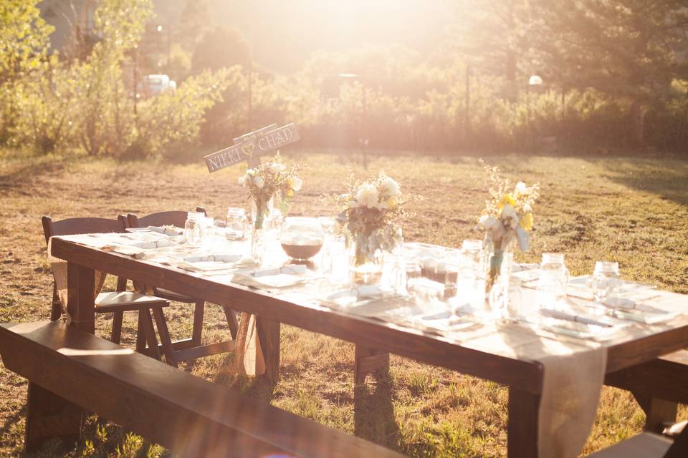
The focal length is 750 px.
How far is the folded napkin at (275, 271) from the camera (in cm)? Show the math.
Endpoints: (251, 272), (307, 270)
Actual size: about 23.1 cm
Size in pixels = sqrt((307 - 251)^2 + (272 - 270)^2) = 56 px
Depth = focal length * actual size / size in pixels = 750 * 23.1 / 56 = 309.4 cm
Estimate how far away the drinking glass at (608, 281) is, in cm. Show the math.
Endpoints: (603, 260), (603, 301)
Actual size: about 14.6 cm
Size in pixels = 301 - 260 = 41 px
Depth = focal length * actual size / size in pixels = 750 * 14.6 / 41 = 267.1 cm
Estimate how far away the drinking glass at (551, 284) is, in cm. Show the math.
Endpoints: (555, 252), (550, 310)
Actual size: about 20.2 cm
Size in pixels = sqrt((555 - 550)^2 + (310 - 252)^2) = 58 px
Depth = focal length * actual size / size in pixels = 750 * 20.2 / 58 = 261.2 cm
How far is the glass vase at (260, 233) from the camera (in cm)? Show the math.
Endpoints: (262, 196), (257, 262)
Actual size: about 29.9 cm
Size in pixels = sqrt((262 - 257)^2 + (262 - 196)^2) = 66 px
Depth = focal length * actual size / size in pixels = 750 * 29.9 / 66 = 339.8 cm
